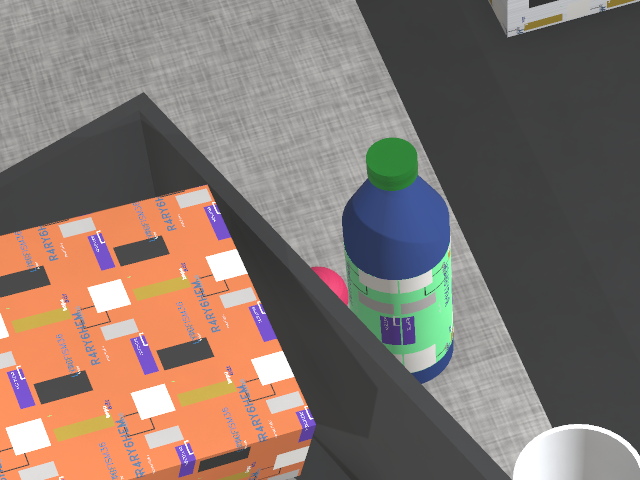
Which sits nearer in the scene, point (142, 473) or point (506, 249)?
point (142, 473)

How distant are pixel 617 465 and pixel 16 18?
0.625 meters

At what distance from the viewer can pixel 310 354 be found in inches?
51.69

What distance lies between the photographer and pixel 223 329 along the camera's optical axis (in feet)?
4.013

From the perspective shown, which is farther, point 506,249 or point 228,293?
point 506,249

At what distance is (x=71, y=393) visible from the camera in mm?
1186

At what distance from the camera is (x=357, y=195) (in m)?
1.324

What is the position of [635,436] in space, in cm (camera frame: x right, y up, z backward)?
(33.4, -20.8, -235.5)

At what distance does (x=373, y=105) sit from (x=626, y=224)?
101.7 cm

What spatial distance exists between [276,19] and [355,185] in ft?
0.564

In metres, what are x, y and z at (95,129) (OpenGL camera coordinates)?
(-0.136, 0.067, -1.344)

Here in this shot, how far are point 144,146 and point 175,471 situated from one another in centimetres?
27.0

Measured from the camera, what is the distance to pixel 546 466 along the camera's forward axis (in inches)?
49.95

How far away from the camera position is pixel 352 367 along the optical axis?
4.135 feet

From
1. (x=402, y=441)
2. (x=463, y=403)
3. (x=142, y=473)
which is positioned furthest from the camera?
(x=463, y=403)

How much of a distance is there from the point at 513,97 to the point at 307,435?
150.7 centimetres

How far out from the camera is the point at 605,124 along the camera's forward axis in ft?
8.635

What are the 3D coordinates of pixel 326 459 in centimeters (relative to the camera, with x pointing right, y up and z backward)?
(0.4, -13.6, -138.3)

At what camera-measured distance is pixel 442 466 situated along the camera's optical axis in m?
1.218

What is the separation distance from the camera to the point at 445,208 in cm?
133.4

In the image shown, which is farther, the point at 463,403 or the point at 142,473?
the point at 463,403

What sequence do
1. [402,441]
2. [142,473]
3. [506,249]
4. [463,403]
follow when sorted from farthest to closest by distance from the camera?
1. [506,249]
2. [463,403]
3. [402,441]
4. [142,473]

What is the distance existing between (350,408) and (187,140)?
0.188 metres
